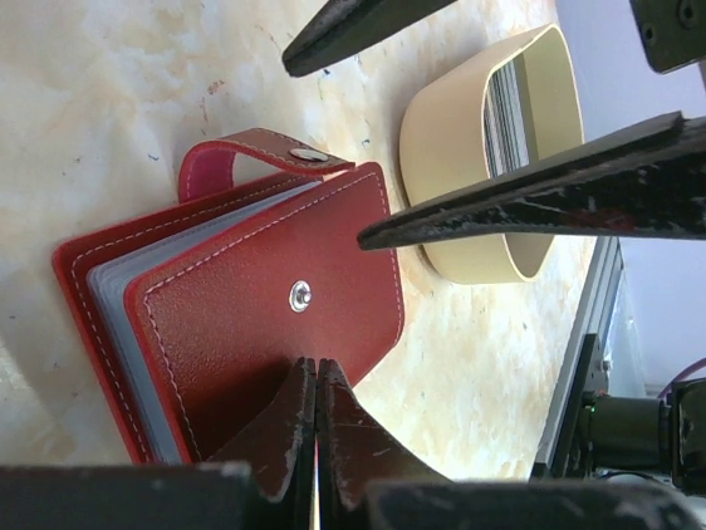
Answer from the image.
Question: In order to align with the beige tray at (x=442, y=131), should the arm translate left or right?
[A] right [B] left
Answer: A

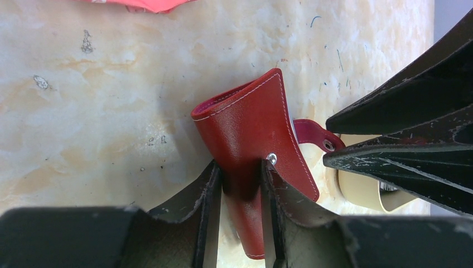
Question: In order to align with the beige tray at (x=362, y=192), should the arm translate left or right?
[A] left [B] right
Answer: B

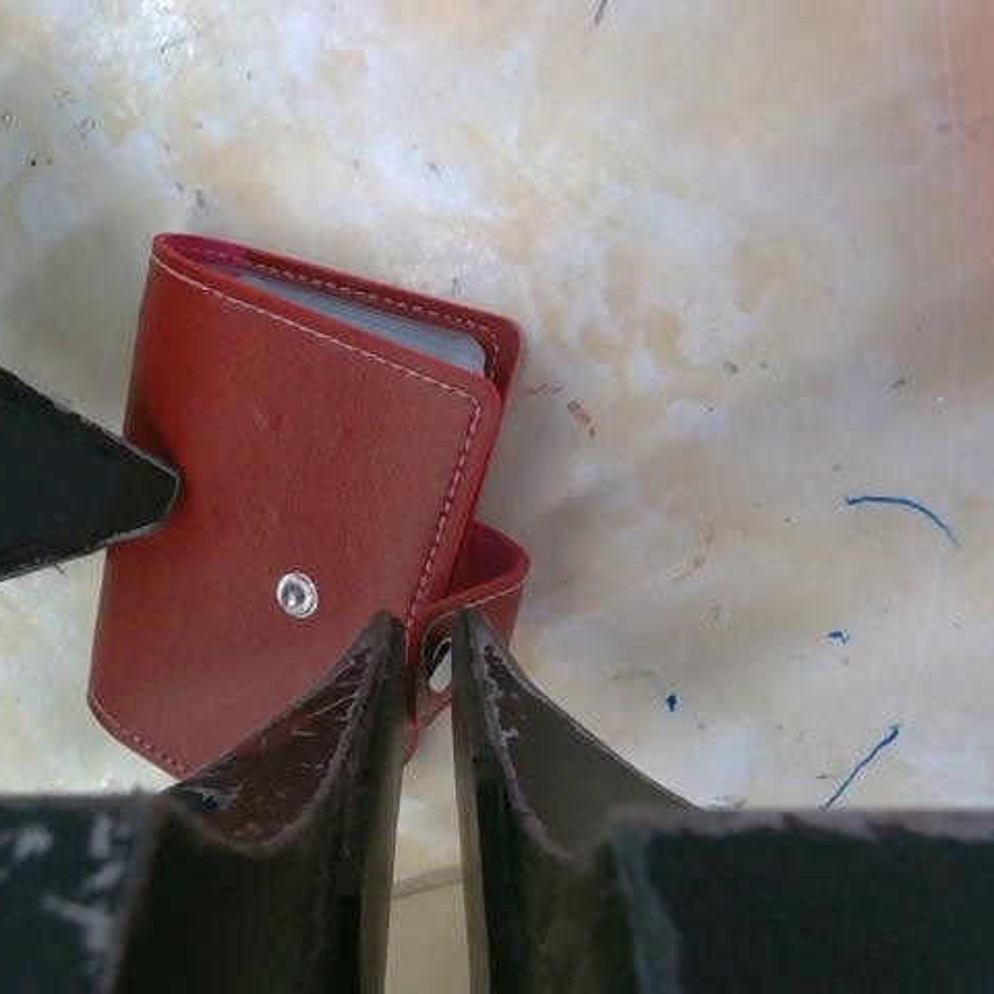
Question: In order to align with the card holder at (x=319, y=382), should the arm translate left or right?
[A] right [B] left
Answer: B

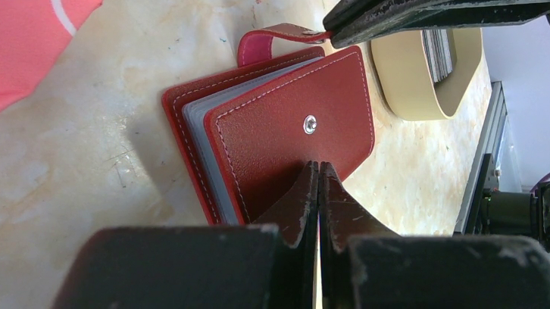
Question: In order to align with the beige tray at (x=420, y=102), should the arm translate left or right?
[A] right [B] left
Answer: A

